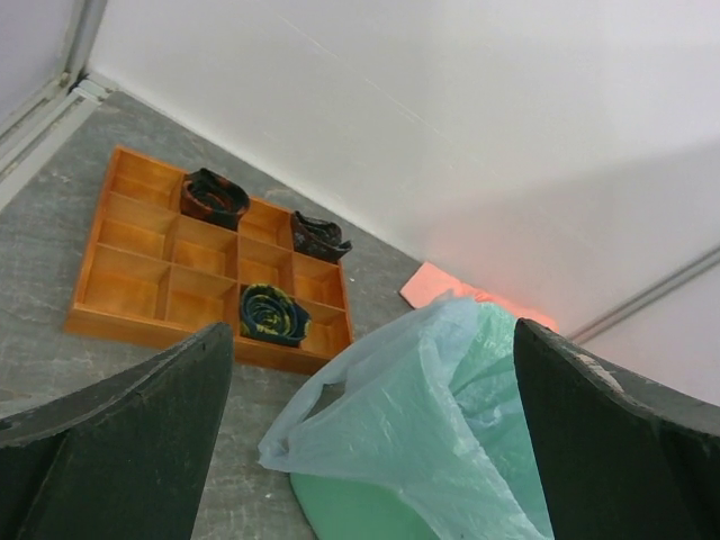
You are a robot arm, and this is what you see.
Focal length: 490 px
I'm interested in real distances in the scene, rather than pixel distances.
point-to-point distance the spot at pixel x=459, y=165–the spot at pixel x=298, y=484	61 cm
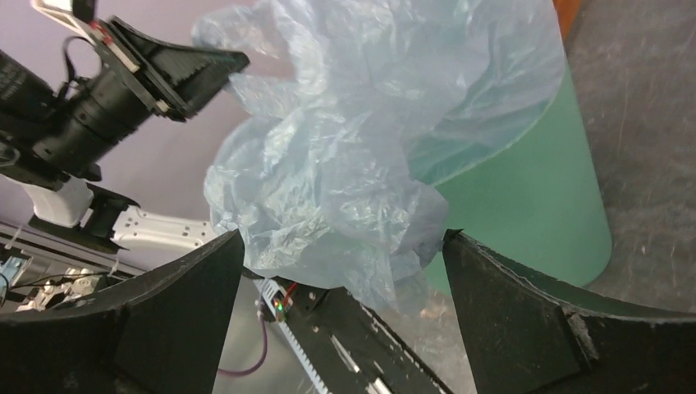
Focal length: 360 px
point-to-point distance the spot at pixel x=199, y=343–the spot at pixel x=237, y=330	62 cm
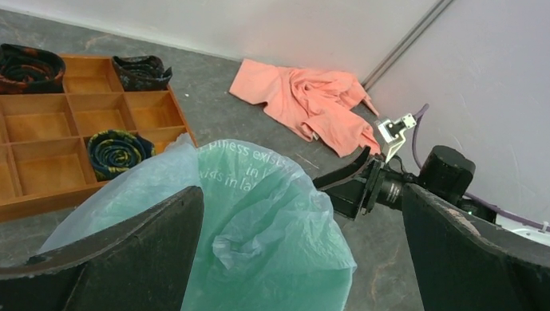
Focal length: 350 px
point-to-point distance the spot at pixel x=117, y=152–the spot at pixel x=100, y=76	20 cm
